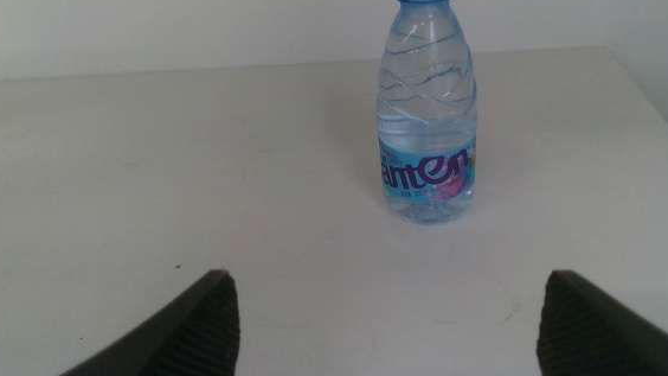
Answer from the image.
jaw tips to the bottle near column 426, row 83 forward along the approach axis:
20.5 cm
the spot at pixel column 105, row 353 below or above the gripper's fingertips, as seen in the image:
below
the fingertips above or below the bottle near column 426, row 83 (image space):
below
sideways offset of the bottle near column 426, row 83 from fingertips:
3.0 cm to the right
